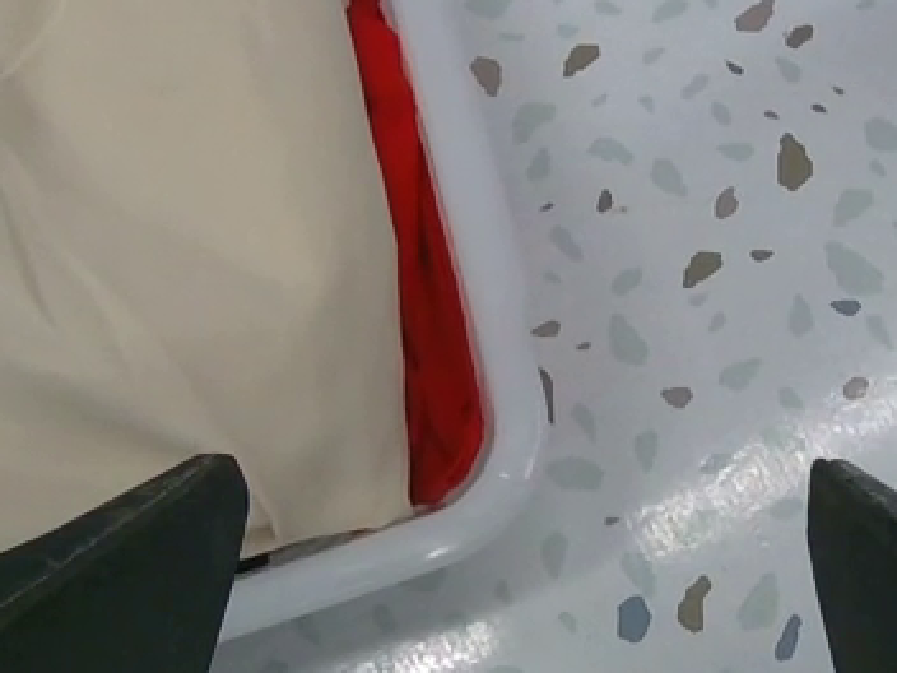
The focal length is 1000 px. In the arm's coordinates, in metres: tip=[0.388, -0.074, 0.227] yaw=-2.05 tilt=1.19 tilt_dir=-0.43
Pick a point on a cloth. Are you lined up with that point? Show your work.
Cloth: at (70, 248)
Where the gripper would land if it went straight down: (609, 593)
Error right in the image: about -0.127 m
Error up in the image: about 0.073 m
Image right, in the arm's axes = (cos(yaw), sin(yaw)) = (cos(-2.05), sin(-2.05)) = (-0.461, -0.887)
Image up, in the arm's axes = (-sin(yaw), cos(yaw)) = (0.887, -0.461)
Move = error right * image right + error up * image up = -0.127 * (-0.461, -0.887) + 0.073 * (0.887, -0.461) = (0.123, 0.079) m
Target = tip + move = (0.388, -0.074) + (0.123, 0.079) = (0.511, 0.005) m
Distance to move = sqrt(0.123^2 + 0.079^2) = 0.146 m
Lined up (within 0.02 m)? 0.146 >= 0.02, so no
